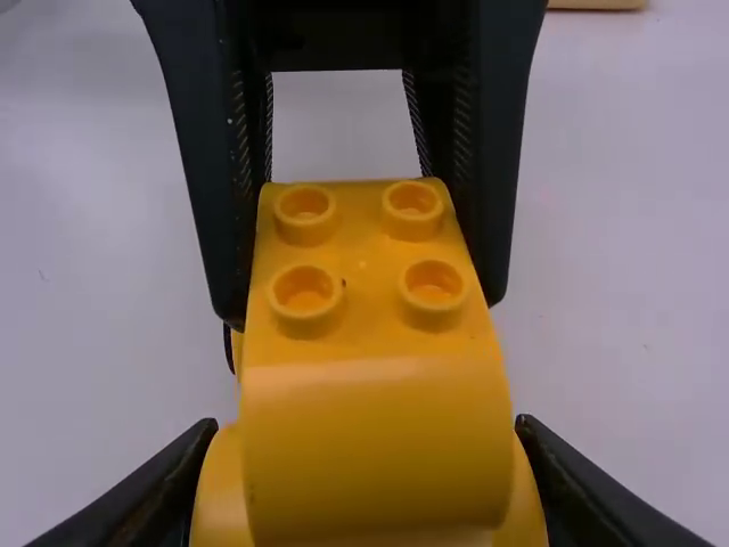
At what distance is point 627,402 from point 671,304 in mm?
45

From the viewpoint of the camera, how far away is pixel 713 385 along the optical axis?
123 mm

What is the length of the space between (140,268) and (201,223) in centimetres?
9.6

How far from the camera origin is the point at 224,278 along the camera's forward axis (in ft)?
0.229

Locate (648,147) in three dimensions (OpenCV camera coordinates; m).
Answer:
(0.133, -0.062, 0.208)

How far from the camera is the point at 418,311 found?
0.061m

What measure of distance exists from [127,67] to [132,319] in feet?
0.645

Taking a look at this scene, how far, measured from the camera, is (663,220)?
0.562 ft

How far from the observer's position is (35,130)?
20.9 cm

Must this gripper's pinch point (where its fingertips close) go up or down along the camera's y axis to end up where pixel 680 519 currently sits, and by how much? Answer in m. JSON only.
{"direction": "down", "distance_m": 0.019}

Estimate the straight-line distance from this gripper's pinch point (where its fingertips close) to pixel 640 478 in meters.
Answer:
0.067

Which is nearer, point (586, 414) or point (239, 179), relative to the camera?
point (239, 179)

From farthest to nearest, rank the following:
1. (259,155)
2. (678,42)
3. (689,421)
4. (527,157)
(678,42) > (527,157) > (689,421) > (259,155)

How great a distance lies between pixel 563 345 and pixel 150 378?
0.117 meters

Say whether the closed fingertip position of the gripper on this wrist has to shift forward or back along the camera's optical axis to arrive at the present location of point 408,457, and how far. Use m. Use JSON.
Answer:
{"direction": "back", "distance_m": 0.037}

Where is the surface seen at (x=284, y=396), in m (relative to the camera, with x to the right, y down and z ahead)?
(-0.010, 0.015, 0.057)

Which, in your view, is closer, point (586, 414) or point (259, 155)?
point (259, 155)

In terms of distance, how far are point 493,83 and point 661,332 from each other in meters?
0.108

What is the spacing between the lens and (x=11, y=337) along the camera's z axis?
0.129 metres

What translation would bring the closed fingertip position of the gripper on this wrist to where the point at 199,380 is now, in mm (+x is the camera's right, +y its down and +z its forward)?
(-46, -7, 26)

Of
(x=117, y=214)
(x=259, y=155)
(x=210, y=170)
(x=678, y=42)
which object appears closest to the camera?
(x=210, y=170)

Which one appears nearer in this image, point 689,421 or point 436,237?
point 436,237

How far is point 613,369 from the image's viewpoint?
4.94 inches

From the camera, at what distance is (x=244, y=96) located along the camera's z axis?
6.7 centimetres

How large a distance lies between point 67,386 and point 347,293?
0.098m

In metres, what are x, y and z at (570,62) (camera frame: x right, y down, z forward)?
(0.127, -0.135, 0.276)

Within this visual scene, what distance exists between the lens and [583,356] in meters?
0.129
